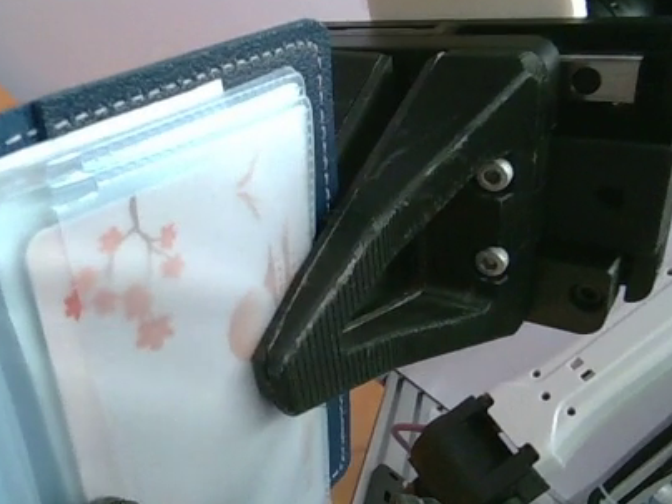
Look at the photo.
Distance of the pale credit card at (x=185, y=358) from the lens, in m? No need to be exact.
Approx. 0.10 metres.
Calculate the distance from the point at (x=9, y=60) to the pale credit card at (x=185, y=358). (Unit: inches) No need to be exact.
Approx. 33 inches.
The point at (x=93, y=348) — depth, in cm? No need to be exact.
Approx. 8 centimetres.
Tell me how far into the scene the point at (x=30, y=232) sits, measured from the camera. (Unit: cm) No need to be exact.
Approx. 7 centimetres.
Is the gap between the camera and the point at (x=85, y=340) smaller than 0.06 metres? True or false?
False.
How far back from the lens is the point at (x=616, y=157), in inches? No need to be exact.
Approx. 6 inches.
